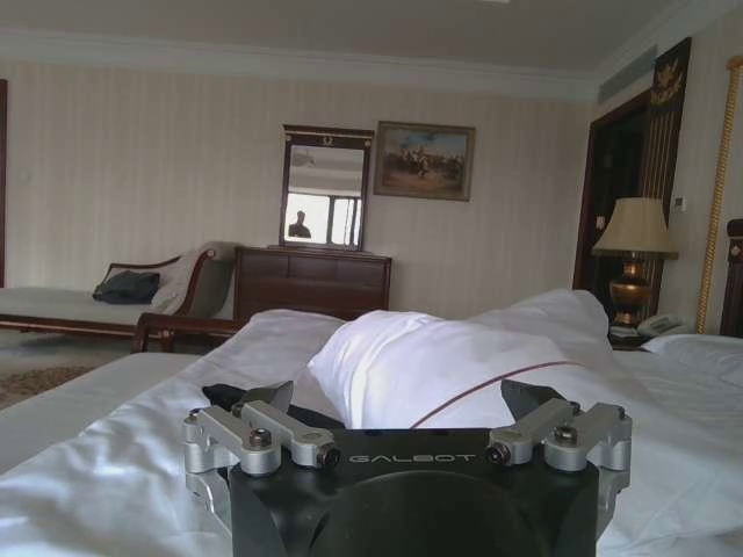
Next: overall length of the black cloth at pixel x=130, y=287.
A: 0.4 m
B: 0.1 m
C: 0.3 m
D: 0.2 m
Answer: A
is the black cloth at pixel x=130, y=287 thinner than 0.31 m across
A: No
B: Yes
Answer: B
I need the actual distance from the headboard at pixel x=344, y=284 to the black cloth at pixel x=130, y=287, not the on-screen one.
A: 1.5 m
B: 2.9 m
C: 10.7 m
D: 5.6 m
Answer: A
